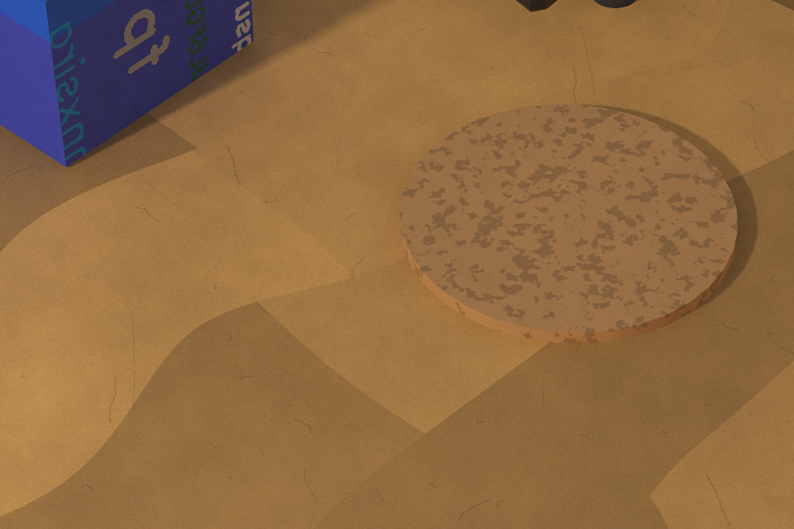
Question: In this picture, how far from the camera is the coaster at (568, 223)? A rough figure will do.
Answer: 26 in

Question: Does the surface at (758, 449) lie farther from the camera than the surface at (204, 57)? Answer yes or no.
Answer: No

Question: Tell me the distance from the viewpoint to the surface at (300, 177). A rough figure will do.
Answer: 27 in

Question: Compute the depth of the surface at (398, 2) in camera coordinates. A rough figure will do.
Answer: 29 in

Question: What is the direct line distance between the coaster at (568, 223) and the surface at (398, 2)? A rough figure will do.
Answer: 4 in

